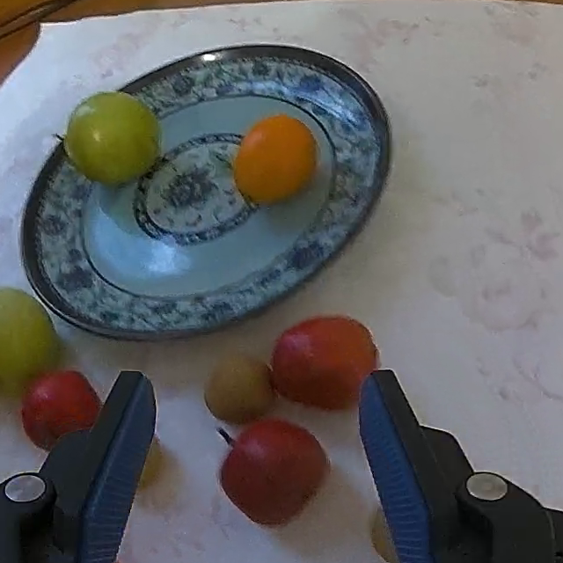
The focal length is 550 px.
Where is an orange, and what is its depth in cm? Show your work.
Position in the image: (275, 160)
Opposite edges: (255, 202), (297, 118)
Span in pixels = √((297 - 255)² + (202 - 118)²) = 94 px
Actual span ≈ 3.8 cm
Depth = focal length × actual span / span in pixels = 550 × 3.8 / 94 = 22.2 cm
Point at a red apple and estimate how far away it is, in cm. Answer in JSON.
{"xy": [275, 462], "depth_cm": 14.4}
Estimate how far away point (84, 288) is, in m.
0.223
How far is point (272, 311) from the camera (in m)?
0.203
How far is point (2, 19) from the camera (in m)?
0.485
